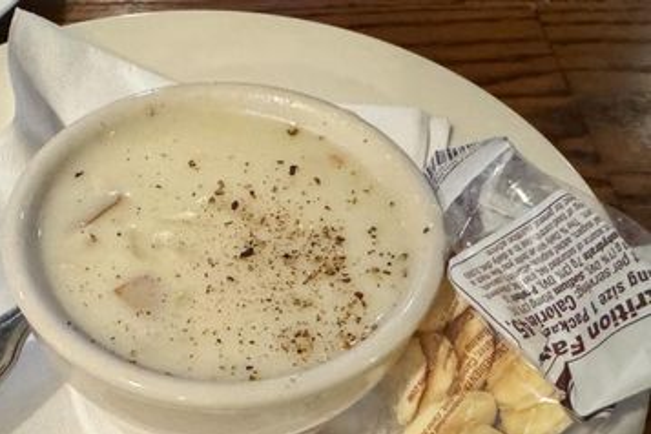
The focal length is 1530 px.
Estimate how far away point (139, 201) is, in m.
0.376
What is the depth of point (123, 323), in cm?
35.1
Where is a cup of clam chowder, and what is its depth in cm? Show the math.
Pixel: (223, 263)
Opposite edges: (4, 256), (442, 270)
Size in the image = √((442 - 4)² + (270 - 256)²) = 438 px
True size ≈ 10.4 cm
Distance from the camera = focal length × true size / size in the image = 1530 × 10.4 / 438 = 36.3 cm
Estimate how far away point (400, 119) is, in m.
0.423
